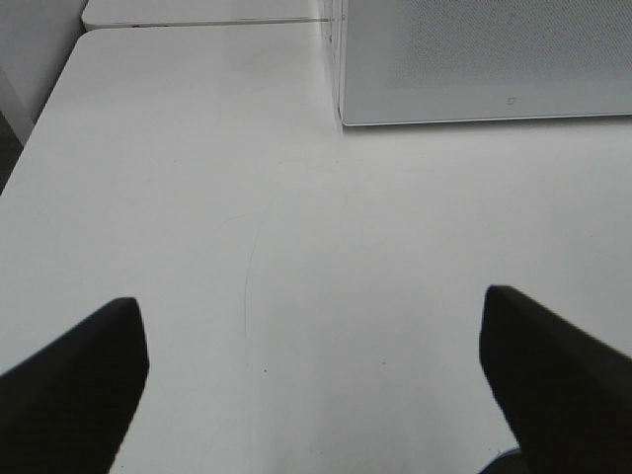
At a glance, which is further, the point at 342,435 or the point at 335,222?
the point at 335,222

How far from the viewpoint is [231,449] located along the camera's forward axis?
1.077 feet

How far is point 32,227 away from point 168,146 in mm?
155

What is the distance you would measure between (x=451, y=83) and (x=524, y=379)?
0.420m

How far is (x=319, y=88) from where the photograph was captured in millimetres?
601

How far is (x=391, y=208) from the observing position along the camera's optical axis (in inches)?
18.37

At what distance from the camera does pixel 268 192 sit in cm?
48.7

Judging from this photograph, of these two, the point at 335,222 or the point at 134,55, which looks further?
the point at 134,55

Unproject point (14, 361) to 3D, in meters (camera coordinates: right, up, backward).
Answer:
(-0.227, -0.111, -0.373)

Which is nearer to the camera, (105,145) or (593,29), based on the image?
(593,29)

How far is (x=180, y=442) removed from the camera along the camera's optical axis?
1.091ft

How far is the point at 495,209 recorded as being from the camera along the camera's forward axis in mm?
460

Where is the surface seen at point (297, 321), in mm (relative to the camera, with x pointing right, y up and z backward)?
(-13, -85, -391)

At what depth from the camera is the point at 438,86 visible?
0.480 m

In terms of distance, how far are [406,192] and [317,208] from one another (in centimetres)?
9.0

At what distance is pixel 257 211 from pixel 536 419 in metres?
0.387

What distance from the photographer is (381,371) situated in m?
0.362
